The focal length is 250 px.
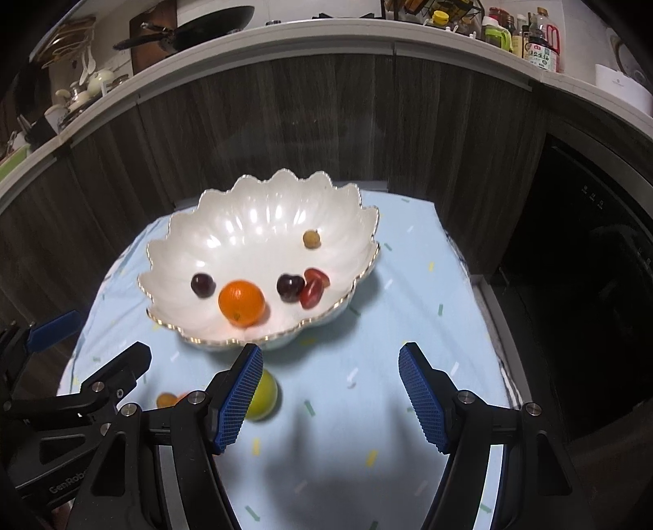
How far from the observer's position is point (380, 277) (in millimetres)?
289

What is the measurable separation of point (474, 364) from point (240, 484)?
23.7 cm

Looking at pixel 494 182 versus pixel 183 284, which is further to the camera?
pixel 494 182

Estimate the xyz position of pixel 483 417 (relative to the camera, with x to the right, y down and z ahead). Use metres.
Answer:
(0.048, 0.043, 0.061)

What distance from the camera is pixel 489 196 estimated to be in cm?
56.7

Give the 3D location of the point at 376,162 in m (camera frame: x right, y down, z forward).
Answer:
(0.105, -0.272, 0.529)

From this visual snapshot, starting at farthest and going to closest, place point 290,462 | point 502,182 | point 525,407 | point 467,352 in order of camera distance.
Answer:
point 502,182 > point 467,352 > point 290,462 > point 525,407

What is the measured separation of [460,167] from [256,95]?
0.50 metres

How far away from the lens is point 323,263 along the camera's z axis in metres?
0.31

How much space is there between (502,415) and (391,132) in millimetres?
555

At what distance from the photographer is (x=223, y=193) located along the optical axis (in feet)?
1.13

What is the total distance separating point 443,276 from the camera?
0.28 metres

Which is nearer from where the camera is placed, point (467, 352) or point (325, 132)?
point (467, 352)

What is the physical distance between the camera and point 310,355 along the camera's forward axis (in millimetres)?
232

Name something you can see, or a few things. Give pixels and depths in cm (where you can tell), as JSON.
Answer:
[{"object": "white scalloped bowl", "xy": [192, 245], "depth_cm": 31.6}, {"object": "dark appliance", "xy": [592, 265]}, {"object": "yellow-green fruit", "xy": [265, 394], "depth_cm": 17.7}, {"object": "blue cloth", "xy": [408, 285], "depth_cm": 27.7}]

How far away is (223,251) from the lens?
13.32 inches

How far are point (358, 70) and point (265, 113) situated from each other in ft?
0.70

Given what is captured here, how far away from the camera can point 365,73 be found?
0.37 m
